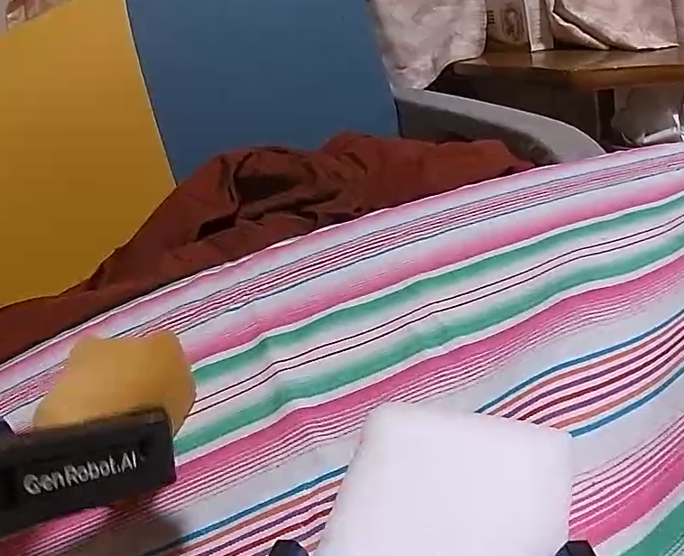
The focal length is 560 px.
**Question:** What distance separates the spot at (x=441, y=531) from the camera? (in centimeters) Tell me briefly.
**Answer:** Relative to the camera, the spot at (x=441, y=531) sits at a depth of 11.5 centimeters.

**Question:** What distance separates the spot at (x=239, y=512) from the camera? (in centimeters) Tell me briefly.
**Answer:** Relative to the camera, the spot at (x=239, y=512) sits at a depth of 17.8 centimeters.

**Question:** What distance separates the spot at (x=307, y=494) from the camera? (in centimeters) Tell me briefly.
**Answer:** Relative to the camera, the spot at (x=307, y=494) sits at a depth of 17.8 centimeters.

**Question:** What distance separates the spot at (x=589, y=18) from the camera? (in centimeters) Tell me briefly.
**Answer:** Relative to the camera, the spot at (x=589, y=18) sits at a depth of 97.1 centimeters.

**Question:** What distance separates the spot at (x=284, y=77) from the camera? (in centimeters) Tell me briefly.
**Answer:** Relative to the camera, the spot at (x=284, y=77) sits at a depth of 86.0 centimeters.

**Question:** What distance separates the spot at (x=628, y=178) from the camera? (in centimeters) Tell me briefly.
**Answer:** Relative to the camera, the spot at (x=628, y=178) sits at a depth of 37.0 centimeters.

